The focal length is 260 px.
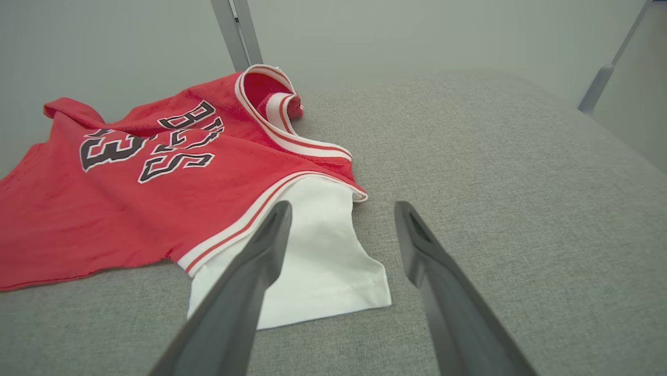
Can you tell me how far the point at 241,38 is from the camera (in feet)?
1.98

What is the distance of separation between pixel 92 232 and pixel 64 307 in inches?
2.42

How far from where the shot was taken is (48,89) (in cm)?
64.0

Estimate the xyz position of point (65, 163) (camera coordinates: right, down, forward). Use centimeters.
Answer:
(-30.2, -2.8, 27.7)

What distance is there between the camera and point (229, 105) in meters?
0.27

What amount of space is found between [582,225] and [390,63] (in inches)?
23.09

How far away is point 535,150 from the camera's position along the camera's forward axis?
0.841 feet

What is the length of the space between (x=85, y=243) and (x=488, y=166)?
1.188ft

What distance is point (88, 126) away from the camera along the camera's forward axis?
1.008 feet

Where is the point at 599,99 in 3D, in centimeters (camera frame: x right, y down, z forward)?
(79.7, -26.4, 73.5)

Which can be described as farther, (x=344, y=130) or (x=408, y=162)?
(x=344, y=130)

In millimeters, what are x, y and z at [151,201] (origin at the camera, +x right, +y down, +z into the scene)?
(-158, 11, 221)

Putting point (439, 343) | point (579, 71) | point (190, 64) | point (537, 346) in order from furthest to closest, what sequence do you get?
point (579, 71) > point (190, 64) > point (537, 346) > point (439, 343)

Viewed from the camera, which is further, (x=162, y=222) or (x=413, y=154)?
(x=413, y=154)

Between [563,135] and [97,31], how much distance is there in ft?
2.94

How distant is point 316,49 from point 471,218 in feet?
1.91

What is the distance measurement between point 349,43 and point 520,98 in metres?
0.42

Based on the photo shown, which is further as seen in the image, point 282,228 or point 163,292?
point 163,292

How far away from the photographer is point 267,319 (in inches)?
6.35

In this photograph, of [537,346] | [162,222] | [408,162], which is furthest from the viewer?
[408,162]

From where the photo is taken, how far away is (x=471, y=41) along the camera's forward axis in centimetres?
63.6

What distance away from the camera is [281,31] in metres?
0.60

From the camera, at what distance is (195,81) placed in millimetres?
657
